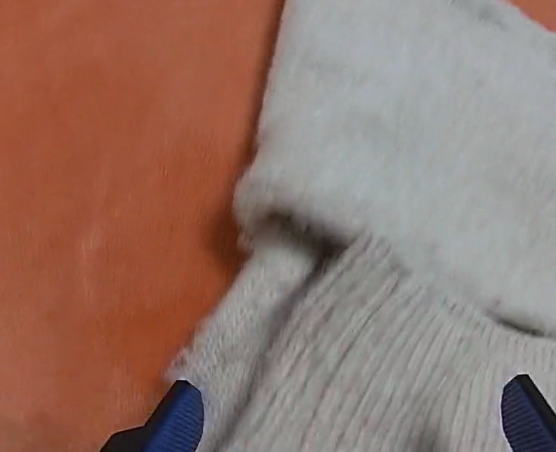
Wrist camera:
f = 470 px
lens-to-spot at (x=68, y=217) distance - 15.3 centimetres
lens-to-spot at (x=391, y=42) distance - 19.7 centimetres
lens-to-spot at (x=345, y=106) distance - 17.0 centimetres
lens-to-spot at (x=201, y=210) distance - 17.0 centimetres
